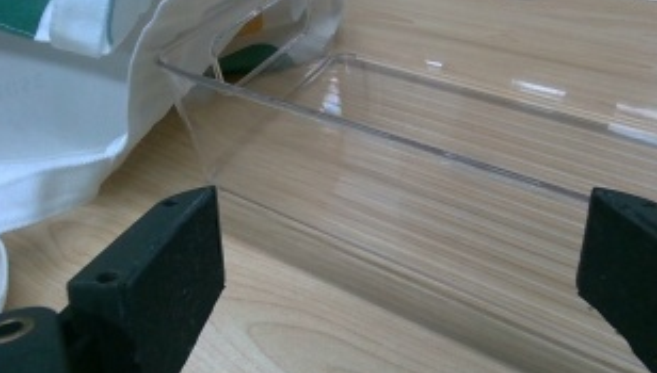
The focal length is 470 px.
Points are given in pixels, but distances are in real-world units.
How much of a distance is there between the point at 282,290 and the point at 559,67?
247mm

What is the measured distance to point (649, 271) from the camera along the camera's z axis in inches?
2.99

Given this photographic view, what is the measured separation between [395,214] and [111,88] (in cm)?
18.6

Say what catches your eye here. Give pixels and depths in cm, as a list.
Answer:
- bag (5, 86): 30.5 cm

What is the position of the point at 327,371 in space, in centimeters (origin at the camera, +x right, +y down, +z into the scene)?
(0.0, 7.1, 17.9)

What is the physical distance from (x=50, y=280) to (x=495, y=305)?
201 millimetres

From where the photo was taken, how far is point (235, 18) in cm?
24.1

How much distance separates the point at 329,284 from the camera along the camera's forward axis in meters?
0.207

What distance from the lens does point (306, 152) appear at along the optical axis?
26.9cm

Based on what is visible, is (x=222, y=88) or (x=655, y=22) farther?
(x=655, y=22)

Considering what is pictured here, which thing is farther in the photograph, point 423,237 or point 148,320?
point 423,237

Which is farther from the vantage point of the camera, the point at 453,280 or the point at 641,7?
the point at 641,7

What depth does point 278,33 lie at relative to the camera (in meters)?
0.310

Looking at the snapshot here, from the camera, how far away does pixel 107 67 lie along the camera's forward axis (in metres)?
0.288

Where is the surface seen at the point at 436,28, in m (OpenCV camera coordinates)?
(0.086, -0.126, 0.362)

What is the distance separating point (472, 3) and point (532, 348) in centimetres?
31.0

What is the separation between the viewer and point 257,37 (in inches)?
11.77

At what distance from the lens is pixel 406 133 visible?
276mm
